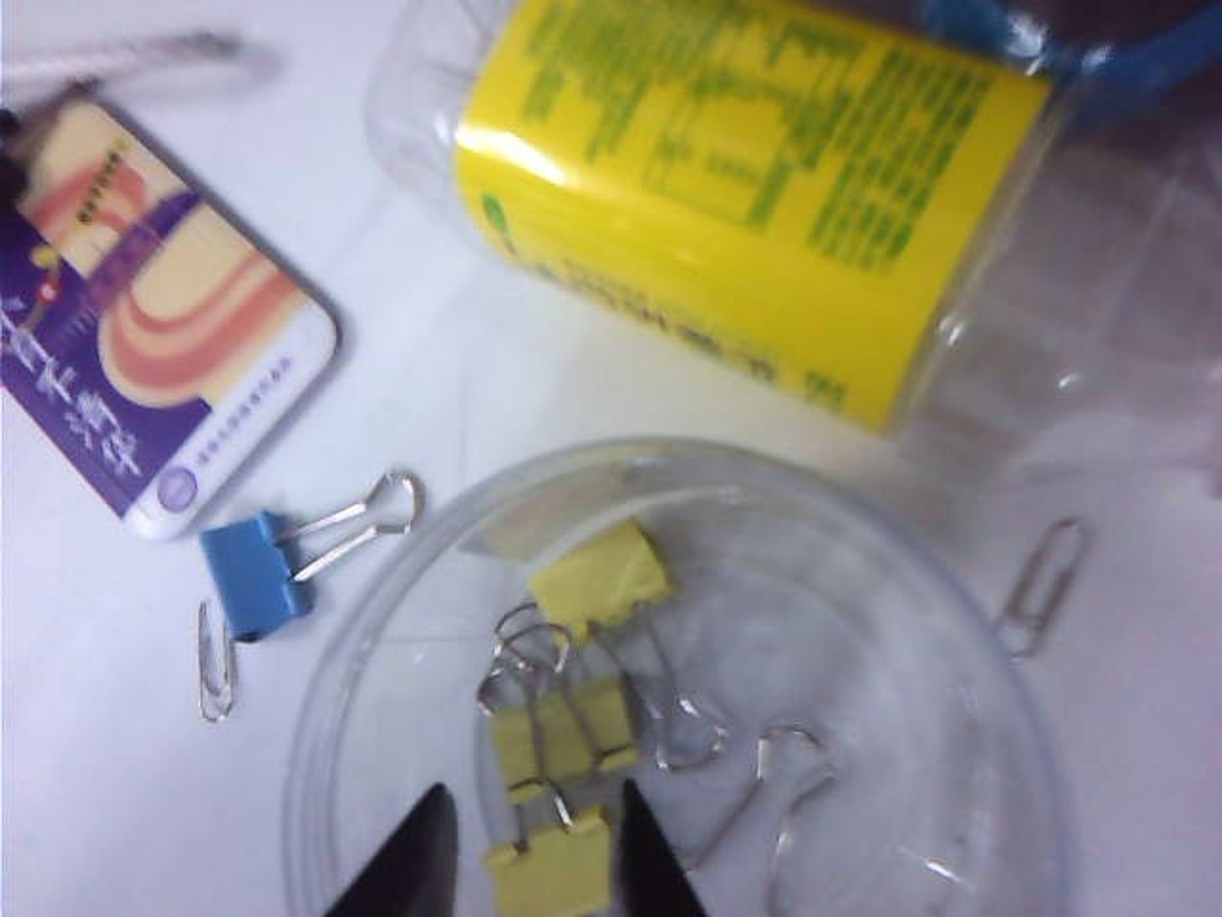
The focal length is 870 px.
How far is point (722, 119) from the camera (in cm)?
13.3
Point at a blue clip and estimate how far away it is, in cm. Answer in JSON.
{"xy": [258, 575], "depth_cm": 19.1}
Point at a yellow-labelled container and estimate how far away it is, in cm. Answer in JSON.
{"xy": [764, 172], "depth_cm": 13.0}
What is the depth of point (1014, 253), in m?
0.124
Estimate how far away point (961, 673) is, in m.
0.163
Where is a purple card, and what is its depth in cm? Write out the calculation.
Pixel: (155, 365)
Edge pixels: (26, 410), (220, 206)
Span in the image = sqrt((220 - 26)^2 + (410 - 206)^2) = 282 px
Actual span ≈ 7.0 cm
Depth = focal length * actual span / span in the image = 870 * 7.0 / 282 = 21.6 cm
